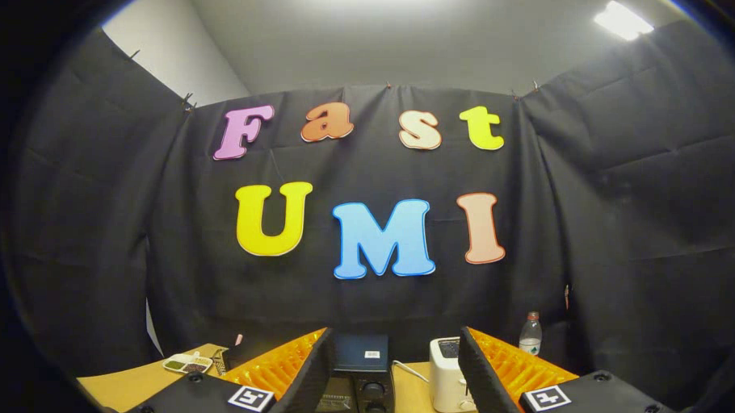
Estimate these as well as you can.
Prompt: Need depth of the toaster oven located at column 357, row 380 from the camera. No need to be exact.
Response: Somewhere near 35 centimetres.

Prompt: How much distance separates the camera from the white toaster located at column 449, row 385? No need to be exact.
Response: Approximately 37 centimetres.

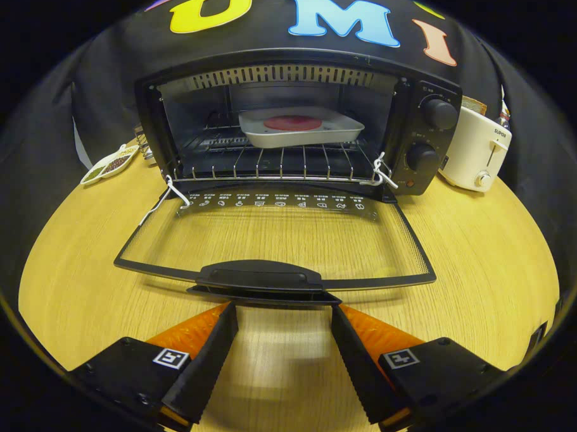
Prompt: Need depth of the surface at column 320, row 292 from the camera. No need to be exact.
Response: Somewhere near 11 centimetres.

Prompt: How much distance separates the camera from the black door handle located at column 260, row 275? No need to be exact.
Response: Approximately 12 centimetres.

